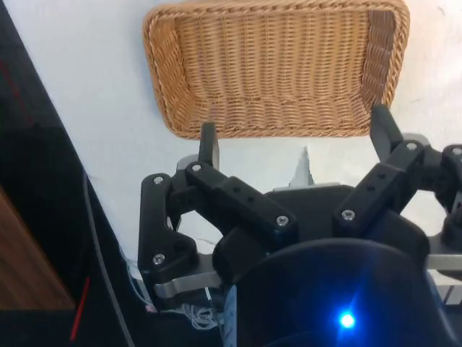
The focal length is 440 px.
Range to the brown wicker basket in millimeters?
581 mm

